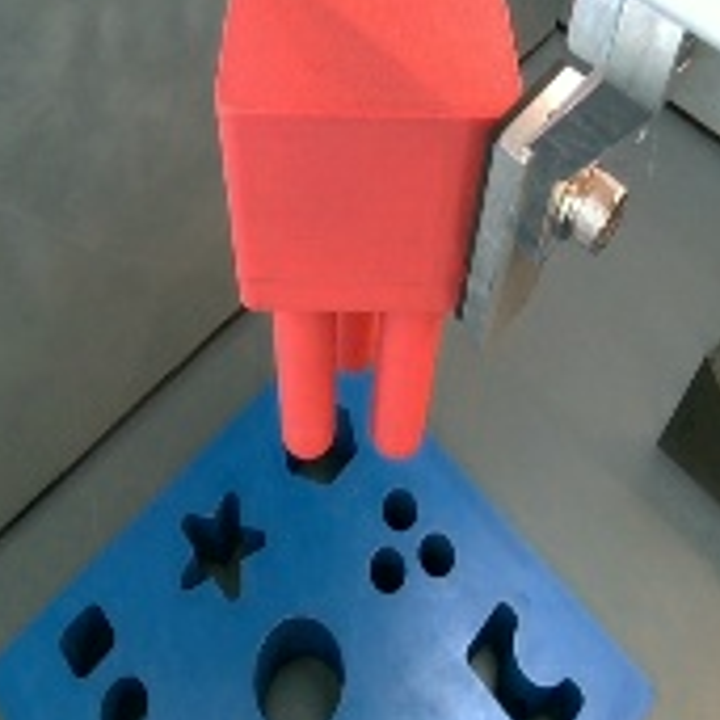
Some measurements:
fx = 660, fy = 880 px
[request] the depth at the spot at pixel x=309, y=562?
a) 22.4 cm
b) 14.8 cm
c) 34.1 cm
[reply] c
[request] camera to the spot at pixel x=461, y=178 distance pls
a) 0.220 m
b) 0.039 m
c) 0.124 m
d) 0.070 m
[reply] c
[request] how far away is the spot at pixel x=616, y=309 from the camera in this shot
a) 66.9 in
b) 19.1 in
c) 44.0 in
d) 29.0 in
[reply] b
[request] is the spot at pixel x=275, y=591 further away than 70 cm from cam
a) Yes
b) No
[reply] b
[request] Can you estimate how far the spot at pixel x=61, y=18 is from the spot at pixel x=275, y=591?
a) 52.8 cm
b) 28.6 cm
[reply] b
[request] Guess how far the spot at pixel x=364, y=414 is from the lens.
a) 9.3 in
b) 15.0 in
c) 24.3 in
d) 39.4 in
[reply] b
